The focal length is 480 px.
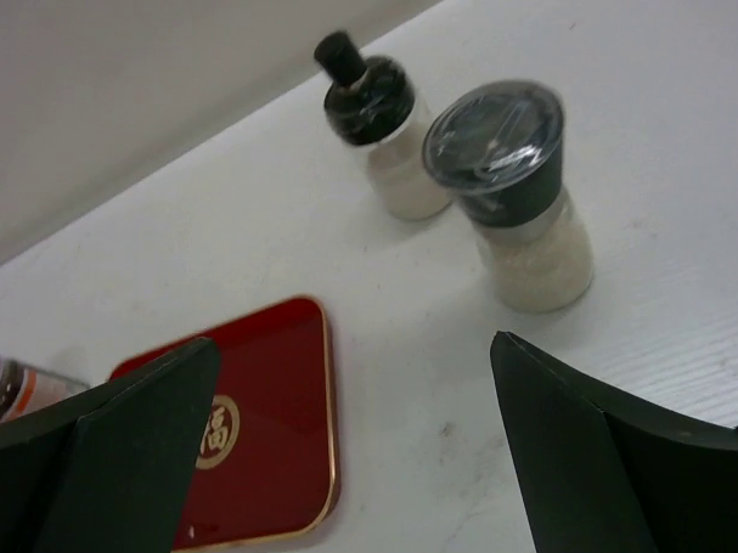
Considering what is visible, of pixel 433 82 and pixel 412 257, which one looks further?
pixel 433 82

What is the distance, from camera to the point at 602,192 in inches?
12.40

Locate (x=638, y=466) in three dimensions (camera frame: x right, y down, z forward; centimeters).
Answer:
(3.9, 2.7, 6.7)

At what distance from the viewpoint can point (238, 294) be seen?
1.417 feet

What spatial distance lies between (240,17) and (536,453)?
1.790ft

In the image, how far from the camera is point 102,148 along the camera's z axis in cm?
62.6

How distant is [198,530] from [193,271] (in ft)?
0.795

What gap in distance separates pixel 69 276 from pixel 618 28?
0.644 meters

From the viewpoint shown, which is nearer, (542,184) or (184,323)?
(542,184)

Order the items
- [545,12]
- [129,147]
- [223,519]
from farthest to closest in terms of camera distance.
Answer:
[129,147] → [545,12] → [223,519]

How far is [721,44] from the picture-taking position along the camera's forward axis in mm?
327

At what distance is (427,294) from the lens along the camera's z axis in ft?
1.114

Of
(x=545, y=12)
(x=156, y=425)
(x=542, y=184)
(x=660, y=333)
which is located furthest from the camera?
(x=545, y=12)

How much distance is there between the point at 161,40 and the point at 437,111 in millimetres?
322

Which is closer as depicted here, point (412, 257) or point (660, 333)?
point (660, 333)

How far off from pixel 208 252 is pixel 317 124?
173 millimetres

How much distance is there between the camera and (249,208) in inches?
19.12

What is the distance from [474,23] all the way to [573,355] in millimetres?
344

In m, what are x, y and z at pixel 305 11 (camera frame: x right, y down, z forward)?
(-0.069, -0.287, 0.519)

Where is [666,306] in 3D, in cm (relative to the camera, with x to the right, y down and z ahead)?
(16.6, 1.7, 26.4)

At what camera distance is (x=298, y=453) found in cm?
32.4

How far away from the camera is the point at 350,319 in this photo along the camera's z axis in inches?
14.22

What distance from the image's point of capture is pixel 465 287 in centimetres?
32.9
